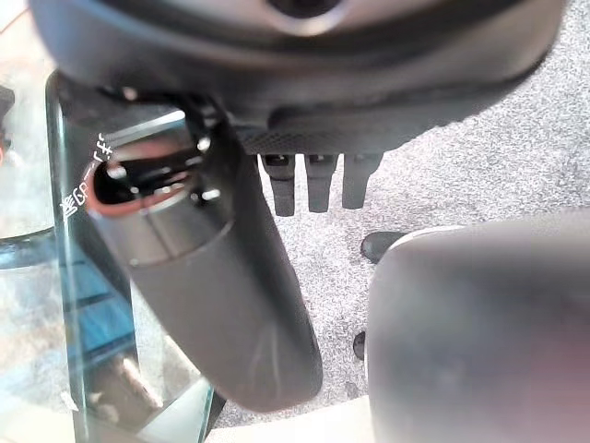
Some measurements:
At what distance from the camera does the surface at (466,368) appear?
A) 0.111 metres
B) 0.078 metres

A

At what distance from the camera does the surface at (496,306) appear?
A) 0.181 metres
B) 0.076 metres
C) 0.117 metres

C

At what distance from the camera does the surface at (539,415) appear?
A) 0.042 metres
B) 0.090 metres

B

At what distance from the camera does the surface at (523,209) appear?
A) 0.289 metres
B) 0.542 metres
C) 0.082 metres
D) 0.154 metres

B

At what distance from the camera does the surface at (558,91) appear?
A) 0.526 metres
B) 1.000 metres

A

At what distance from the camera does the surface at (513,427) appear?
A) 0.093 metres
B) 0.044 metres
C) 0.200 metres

A

